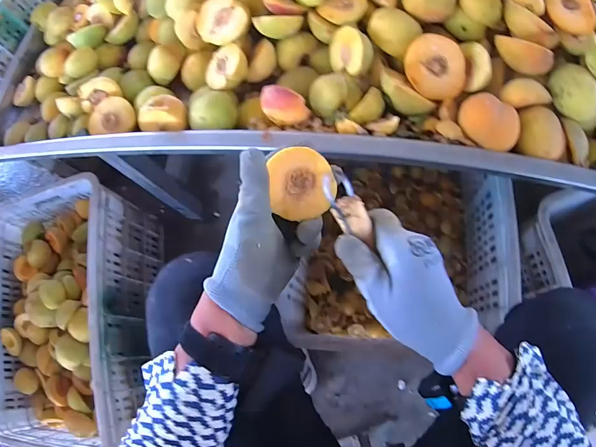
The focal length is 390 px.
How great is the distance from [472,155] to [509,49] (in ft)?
0.427

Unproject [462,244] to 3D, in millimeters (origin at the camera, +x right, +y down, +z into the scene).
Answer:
(327, 36, 728)

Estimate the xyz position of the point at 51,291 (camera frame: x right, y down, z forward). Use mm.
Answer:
(-446, 116, 603)

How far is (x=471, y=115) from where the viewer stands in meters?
0.364

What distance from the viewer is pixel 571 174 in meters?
0.347

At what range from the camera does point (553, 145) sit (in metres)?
0.354

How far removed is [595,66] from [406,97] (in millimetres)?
232

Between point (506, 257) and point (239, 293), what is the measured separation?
395 millimetres

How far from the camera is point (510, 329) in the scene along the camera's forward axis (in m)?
0.353

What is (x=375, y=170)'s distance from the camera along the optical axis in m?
0.807

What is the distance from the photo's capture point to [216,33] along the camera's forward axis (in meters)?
0.436

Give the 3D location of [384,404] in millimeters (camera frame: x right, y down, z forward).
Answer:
(172, 345, 684)

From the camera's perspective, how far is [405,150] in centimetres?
37.4

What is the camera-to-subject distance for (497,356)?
254 millimetres

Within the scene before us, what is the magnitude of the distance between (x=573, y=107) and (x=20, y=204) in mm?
954

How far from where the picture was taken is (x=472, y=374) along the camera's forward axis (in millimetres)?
249
